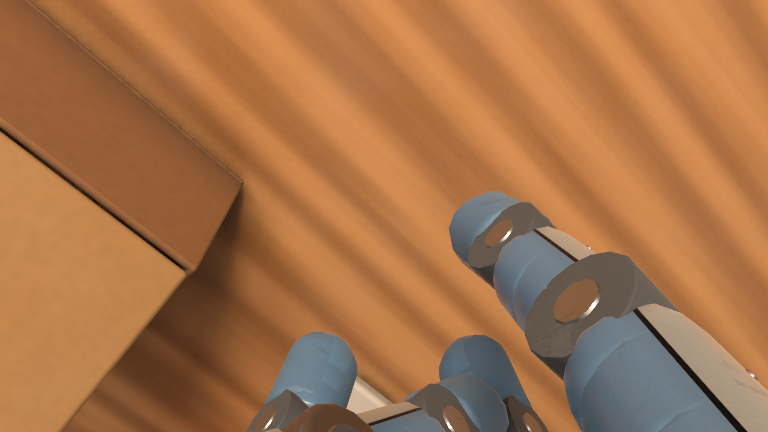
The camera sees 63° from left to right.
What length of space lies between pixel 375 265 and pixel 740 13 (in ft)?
0.784

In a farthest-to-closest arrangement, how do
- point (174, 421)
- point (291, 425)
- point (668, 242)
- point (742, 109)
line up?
point (174, 421), point (668, 242), point (742, 109), point (291, 425)

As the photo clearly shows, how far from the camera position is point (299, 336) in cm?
40.8

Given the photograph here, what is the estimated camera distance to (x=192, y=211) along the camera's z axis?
298 millimetres

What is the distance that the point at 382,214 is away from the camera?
36.9cm

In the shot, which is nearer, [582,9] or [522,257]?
[522,257]

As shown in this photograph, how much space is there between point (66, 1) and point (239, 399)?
270 millimetres

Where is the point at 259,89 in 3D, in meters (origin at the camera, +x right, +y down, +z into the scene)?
(-0.067, -0.068, 0.337)

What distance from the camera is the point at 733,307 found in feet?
1.296

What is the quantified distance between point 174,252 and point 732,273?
327mm

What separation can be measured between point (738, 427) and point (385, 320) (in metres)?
0.341

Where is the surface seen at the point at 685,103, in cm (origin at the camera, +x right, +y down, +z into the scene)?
(16.3, -6.1, 33.8)

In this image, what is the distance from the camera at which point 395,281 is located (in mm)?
389

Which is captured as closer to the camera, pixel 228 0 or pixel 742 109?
pixel 228 0

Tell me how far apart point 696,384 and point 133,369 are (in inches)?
16.28

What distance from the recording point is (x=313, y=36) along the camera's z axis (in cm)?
32.4

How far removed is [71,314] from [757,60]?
35.0cm

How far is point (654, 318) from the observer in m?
0.087

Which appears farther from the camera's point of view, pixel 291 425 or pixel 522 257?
pixel 522 257

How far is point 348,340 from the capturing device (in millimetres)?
409

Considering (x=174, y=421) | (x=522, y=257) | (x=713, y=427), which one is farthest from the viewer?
(x=174, y=421)

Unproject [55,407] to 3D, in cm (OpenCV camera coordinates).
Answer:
(-12.4, 7.2, 23.6)

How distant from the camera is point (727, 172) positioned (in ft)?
1.165
